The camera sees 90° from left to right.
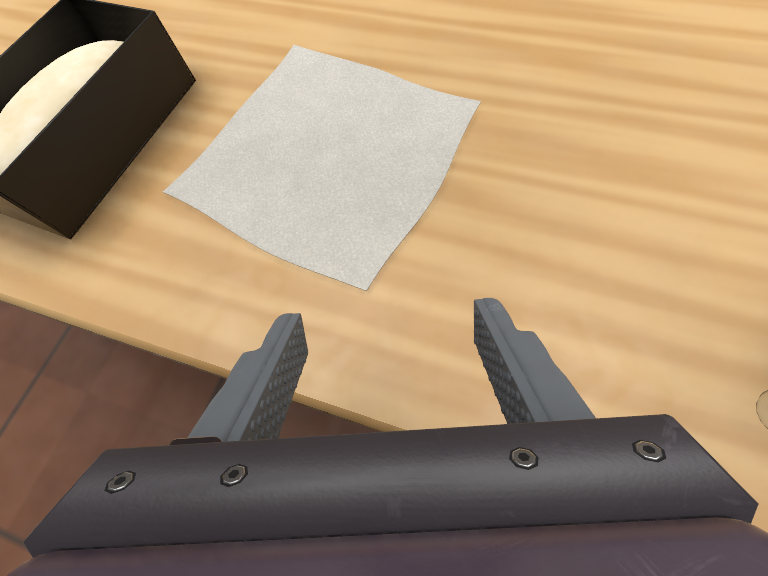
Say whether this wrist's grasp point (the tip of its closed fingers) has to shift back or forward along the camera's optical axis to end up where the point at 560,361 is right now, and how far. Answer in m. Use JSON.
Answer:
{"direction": "forward", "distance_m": 0.076}

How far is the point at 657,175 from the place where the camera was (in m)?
0.286

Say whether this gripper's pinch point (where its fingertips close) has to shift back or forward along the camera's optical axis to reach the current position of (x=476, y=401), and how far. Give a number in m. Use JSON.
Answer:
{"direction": "forward", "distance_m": 0.071}

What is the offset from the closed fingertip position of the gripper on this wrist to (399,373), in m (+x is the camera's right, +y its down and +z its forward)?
(0.008, 0.038, 0.082)

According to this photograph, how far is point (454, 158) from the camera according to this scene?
310 millimetres

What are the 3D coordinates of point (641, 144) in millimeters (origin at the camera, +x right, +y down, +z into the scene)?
(199, -111, 299)

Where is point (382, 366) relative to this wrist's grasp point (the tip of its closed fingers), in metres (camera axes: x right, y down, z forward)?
(-0.003, 0.034, 0.085)

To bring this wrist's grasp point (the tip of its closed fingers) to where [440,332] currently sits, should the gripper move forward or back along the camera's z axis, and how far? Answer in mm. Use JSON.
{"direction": "forward", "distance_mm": 90}

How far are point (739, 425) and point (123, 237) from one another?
43.4 centimetres

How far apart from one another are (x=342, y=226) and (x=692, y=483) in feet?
0.847

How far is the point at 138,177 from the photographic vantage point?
1.095 ft

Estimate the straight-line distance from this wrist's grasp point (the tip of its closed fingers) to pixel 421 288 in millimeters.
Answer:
108

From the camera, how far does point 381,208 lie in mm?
296

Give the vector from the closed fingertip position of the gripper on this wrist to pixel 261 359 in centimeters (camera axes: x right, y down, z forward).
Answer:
(-4.2, 0.7, -3.6)

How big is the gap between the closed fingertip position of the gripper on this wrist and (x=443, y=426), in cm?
10.0

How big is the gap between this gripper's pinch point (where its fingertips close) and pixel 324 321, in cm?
11.0

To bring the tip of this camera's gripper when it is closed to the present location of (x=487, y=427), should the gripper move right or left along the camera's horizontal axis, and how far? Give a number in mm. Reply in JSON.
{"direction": "right", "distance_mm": 18}

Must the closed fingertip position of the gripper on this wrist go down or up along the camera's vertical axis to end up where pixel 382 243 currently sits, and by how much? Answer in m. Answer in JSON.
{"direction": "up", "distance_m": 0.049}

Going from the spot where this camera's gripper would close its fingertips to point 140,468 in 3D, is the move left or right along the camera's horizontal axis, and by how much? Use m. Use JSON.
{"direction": "left", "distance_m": 0.047}

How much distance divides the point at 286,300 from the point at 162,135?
8.40 inches
